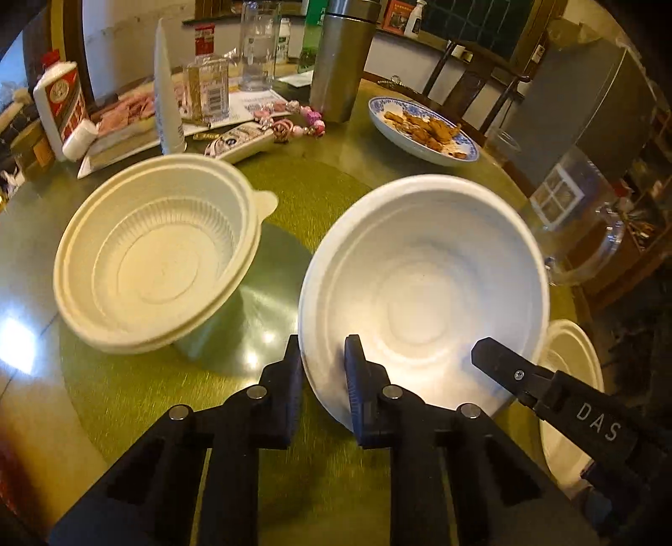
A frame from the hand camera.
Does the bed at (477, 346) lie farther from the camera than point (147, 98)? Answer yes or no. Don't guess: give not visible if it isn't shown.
not visible
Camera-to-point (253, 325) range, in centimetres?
16.3
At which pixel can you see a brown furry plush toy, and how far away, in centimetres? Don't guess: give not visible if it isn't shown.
not visible
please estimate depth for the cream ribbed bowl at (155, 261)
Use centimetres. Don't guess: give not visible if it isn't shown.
16.7
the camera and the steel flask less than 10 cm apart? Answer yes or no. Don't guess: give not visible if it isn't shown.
no
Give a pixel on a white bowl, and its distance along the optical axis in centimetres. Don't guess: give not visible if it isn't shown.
(424, 303), 15.2 cm
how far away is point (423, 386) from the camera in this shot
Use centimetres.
14.1
